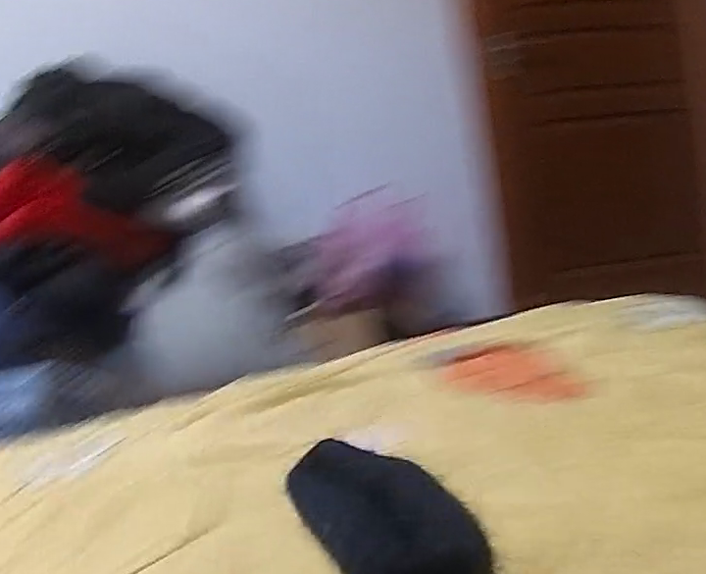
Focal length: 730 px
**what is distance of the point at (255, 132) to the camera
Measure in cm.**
237.7 centimetres

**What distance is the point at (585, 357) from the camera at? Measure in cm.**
56.4 centimetres

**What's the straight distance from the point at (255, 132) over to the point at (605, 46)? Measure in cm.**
117.1 centimetres

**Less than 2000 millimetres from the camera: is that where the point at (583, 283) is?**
No

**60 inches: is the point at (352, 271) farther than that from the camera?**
Yes

